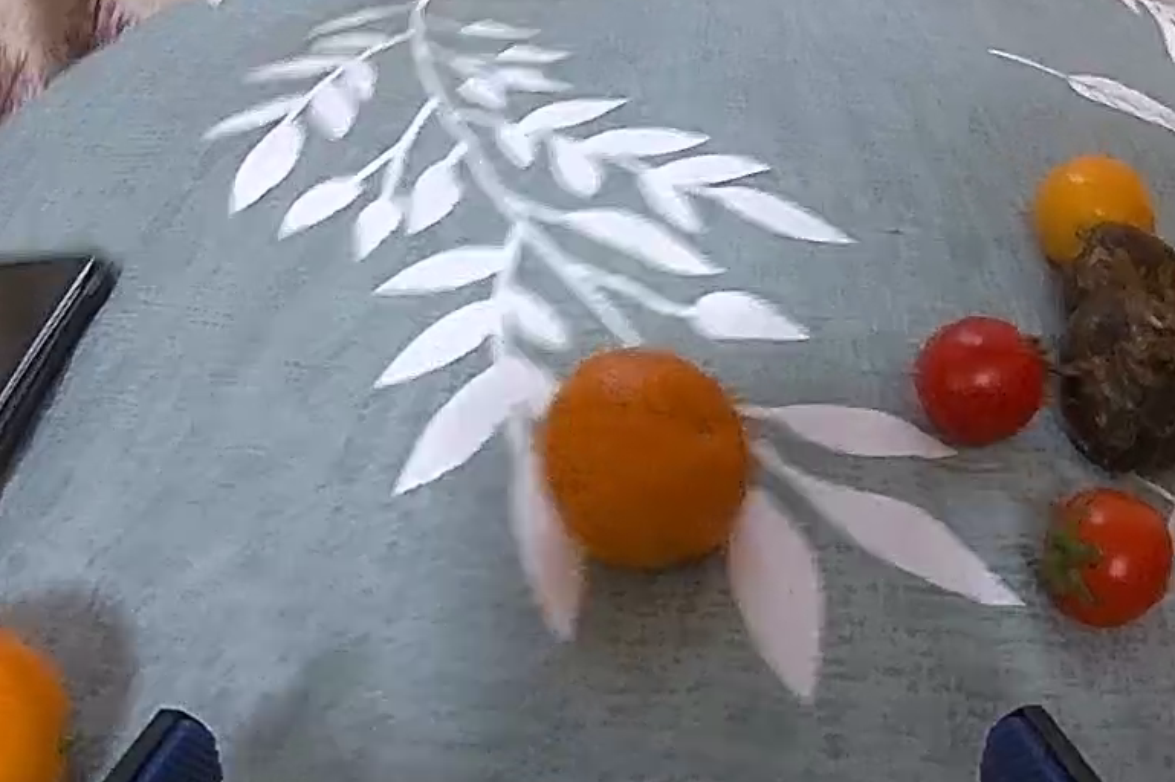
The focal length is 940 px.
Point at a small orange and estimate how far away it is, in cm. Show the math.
Location: (640, 429)
Opposite edges: (644, 350), (644, 568)
Apparent size = 568 - 350 = 218 px
Actual size ≈ 3.8 cm
Distance from the camera = focal length * actual size / apparent size = 940 * 3.8 / 218 = 16.4 cm
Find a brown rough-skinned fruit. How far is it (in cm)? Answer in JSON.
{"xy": [1132, 368], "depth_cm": 18.7}
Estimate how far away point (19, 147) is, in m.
0.280
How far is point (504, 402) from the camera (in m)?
0.205
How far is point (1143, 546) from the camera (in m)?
0.156
